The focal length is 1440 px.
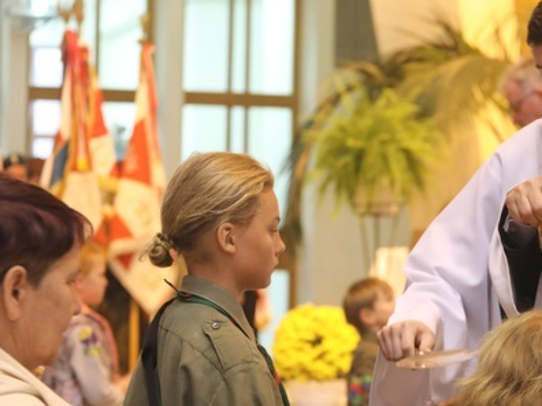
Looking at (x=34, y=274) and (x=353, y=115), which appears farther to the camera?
(x=353, y=115)

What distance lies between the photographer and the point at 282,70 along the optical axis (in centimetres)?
1780

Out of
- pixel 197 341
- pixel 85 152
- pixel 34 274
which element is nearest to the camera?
pixel 34 274

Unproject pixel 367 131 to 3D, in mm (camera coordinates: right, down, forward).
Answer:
(727, -537, 10823)

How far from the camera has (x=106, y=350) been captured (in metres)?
6.49

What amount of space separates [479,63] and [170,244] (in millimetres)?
6441

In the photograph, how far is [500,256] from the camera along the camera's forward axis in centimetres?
320

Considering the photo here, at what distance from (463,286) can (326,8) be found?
14174 millimetres

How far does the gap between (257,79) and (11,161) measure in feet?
25.6

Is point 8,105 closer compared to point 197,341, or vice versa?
point 197,341

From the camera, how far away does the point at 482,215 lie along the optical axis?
347 cm

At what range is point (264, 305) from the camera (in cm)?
1025

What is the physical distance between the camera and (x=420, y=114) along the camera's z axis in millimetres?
10784

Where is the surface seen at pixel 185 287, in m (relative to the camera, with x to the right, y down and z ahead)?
(-0.17, 0.17, 2.86)

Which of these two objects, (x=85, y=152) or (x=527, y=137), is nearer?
(x=527, y=137)

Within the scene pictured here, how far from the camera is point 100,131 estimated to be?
32.7ft

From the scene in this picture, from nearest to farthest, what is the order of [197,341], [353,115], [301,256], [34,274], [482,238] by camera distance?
[34,274] → [197,341] → [482,238] → [353,115] → [301,256]

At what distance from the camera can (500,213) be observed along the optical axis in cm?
329

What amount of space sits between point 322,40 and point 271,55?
2.71 feet

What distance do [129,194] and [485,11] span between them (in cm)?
271

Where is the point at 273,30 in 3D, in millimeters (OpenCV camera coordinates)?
(27, -2134, 17863)

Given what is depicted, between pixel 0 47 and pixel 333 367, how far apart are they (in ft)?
32.9

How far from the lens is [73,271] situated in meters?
2.20
